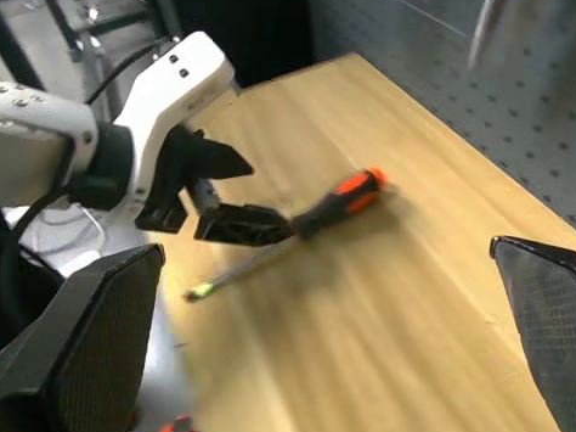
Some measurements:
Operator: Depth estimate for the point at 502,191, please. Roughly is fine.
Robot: 15 inches
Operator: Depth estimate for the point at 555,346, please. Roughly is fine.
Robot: 3 inches
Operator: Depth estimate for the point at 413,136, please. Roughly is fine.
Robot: 18 inches
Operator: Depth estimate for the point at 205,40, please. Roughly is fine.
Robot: 10 inches
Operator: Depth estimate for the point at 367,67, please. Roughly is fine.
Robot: 22 inches
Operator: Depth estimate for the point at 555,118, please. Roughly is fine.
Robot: 13 inches
